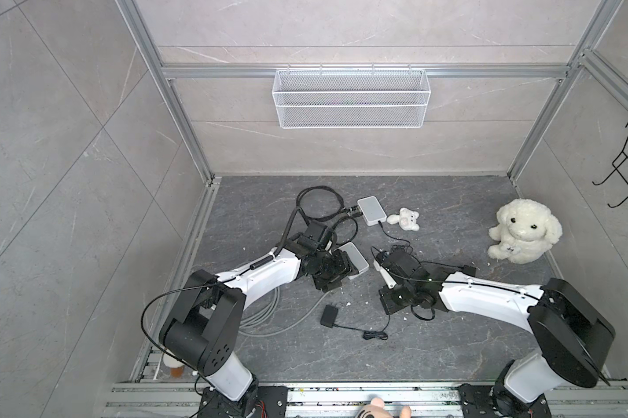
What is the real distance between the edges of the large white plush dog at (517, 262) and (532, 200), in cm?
21.6
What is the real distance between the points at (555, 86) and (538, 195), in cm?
36.9
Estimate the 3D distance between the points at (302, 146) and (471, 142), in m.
0.612
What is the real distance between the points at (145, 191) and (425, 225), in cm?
85.9
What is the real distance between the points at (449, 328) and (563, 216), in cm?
51.9
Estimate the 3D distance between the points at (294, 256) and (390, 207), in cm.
56.9
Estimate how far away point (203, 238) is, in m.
1.058
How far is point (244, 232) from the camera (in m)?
1.071
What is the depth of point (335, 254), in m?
0.821
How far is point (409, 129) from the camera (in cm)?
111.9
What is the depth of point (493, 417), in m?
0.730
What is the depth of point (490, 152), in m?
1.197
